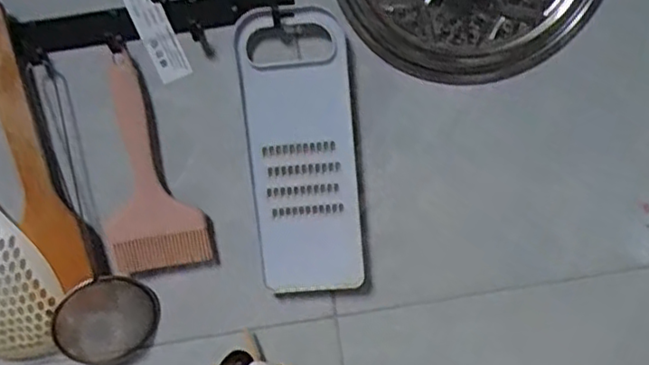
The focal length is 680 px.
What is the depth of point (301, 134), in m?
0.618
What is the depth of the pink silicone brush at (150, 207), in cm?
63.9
